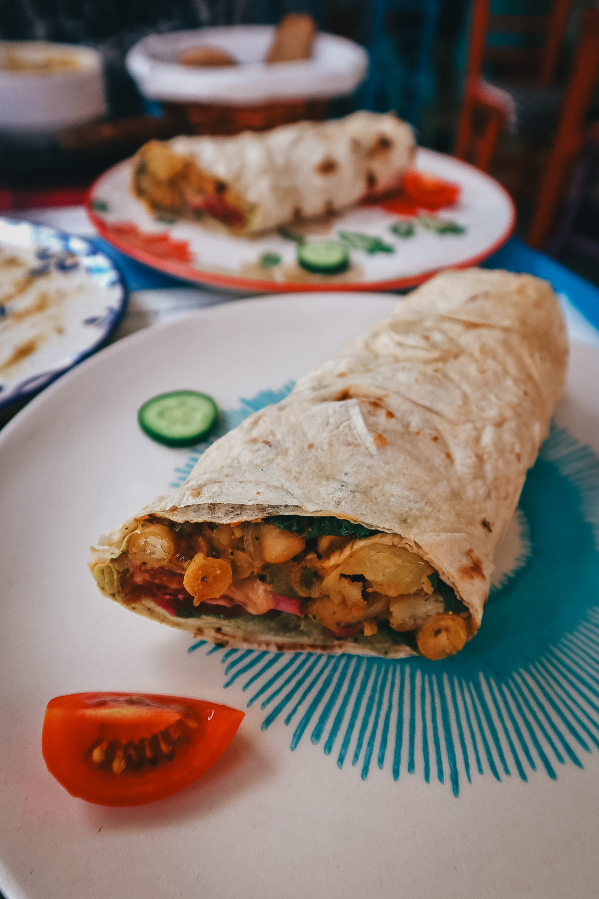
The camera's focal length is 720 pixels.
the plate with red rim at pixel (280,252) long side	0.202 m.
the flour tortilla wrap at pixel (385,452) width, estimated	0.076 m.
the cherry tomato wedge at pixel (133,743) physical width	0.025 m.
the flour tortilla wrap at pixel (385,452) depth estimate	0.181 m.
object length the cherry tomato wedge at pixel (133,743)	0.043 m.
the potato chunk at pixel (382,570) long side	0.026 m.
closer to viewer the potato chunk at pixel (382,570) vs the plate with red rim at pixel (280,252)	The potato chunk.
